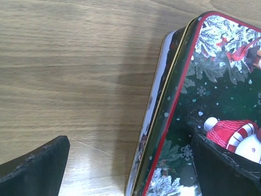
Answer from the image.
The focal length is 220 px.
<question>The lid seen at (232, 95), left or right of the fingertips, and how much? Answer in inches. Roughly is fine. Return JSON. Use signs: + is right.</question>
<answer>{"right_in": 3}</answer>
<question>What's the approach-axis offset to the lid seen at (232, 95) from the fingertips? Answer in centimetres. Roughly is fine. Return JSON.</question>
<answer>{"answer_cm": 3}</answer>
